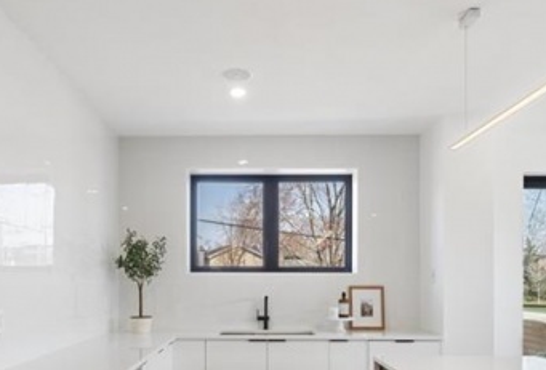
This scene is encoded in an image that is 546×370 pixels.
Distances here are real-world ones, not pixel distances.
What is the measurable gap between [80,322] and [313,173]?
8.24 feet

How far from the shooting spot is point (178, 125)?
447 cm

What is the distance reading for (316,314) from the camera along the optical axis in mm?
4631

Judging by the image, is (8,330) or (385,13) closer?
(8,330)

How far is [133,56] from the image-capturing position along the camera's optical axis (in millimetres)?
3098

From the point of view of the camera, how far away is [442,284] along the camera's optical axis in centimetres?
416

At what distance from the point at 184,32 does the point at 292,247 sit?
2.49 meters

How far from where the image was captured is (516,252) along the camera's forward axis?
177 inches

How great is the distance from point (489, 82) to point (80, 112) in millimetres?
2727

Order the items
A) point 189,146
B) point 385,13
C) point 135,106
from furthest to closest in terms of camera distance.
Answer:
point 189,146
point 135,106
point 385,13

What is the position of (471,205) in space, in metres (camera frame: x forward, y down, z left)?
(4.28, 0.21, -1.57)

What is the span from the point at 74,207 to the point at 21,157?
846 millimetres

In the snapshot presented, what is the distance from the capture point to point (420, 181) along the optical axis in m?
4.83

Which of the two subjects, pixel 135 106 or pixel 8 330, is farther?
pixel 135 106

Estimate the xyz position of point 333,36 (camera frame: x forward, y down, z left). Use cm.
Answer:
(292, -74, -30)

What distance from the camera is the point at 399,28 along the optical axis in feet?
9.39

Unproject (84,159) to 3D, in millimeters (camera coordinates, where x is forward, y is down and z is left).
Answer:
(3683, -153, 1349)

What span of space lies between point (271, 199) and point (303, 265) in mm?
683

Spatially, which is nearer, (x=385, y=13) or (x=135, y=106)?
(x=385, y=13)

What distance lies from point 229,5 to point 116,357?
1896 mm

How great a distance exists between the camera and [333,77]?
3.49 m

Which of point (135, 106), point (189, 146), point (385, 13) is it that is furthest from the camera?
point (189, 146)

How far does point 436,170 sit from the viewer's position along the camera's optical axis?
444 centimetres
